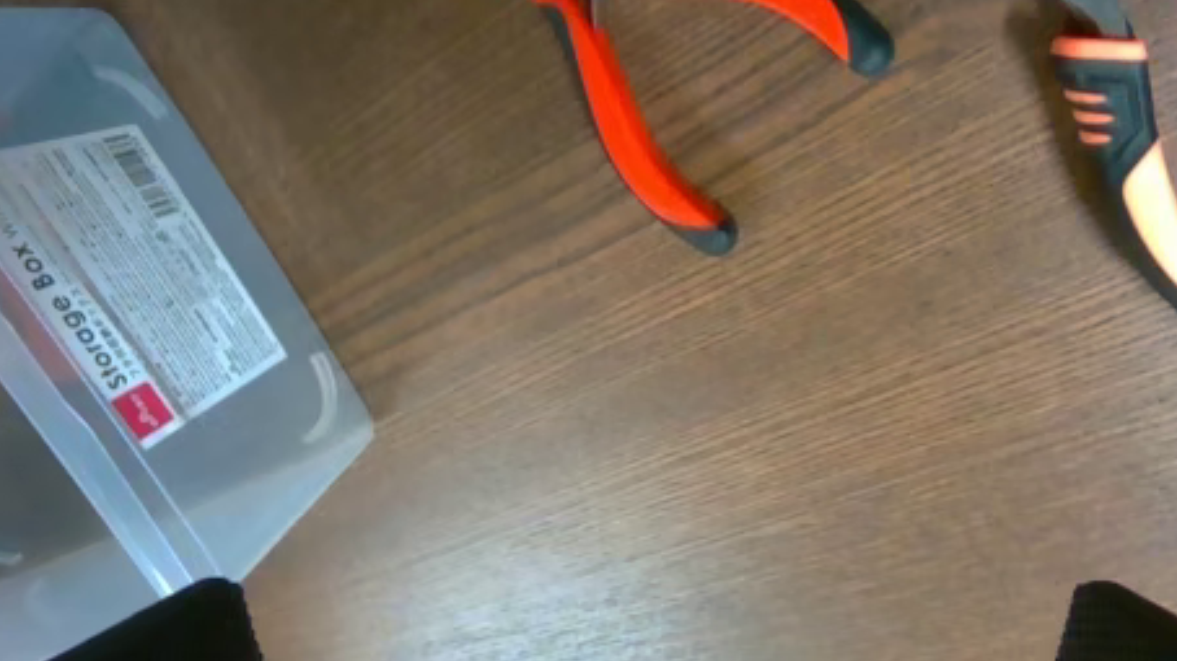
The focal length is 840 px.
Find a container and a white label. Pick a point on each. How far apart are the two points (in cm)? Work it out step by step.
Container: pixel (117, 470), depth ≈ 19.9 cm
White label: pixel (81, 216), depth ≈ 22.0 cm
Offset across the image ≈ 6.7 cm
Depth offset = 22.0 - 19.9 = 2.1 cm
Total distance = sqrt(offset across the image^2 + depth offset^2) = sqrt(6.7^2 + 2.1^2) = 7.0 cm
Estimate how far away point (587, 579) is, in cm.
30.2
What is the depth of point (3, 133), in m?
0.21
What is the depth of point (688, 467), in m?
0.27
